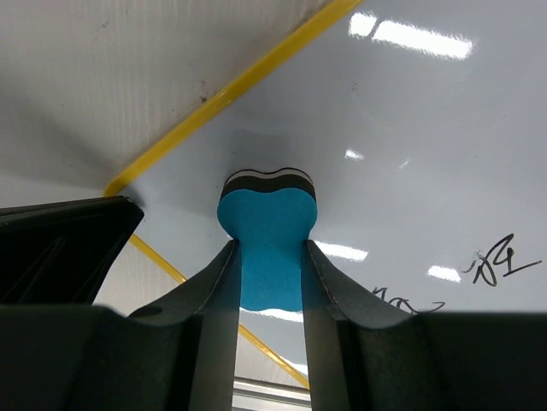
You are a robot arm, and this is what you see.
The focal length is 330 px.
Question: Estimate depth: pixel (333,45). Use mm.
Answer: 116 millimeters

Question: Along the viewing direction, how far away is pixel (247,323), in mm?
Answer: 204 millimeters

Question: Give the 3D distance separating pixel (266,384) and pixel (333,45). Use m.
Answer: 0.225 meters

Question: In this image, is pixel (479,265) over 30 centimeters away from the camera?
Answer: No

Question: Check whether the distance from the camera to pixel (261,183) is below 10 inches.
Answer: Yes

